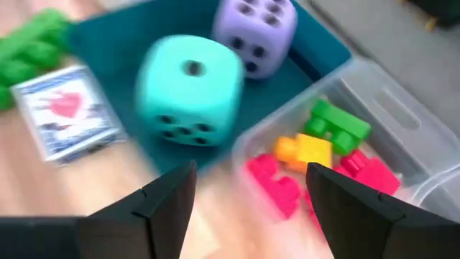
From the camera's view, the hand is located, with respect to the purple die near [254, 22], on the left.
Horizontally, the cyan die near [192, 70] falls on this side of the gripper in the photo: left
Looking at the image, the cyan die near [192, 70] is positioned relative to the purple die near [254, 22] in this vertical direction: down.
